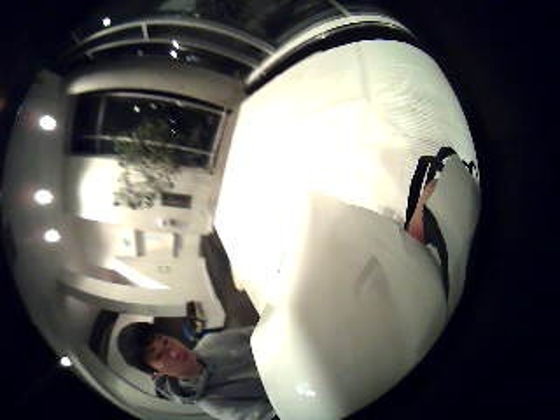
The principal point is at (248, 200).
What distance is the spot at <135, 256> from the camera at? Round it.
2.8 m
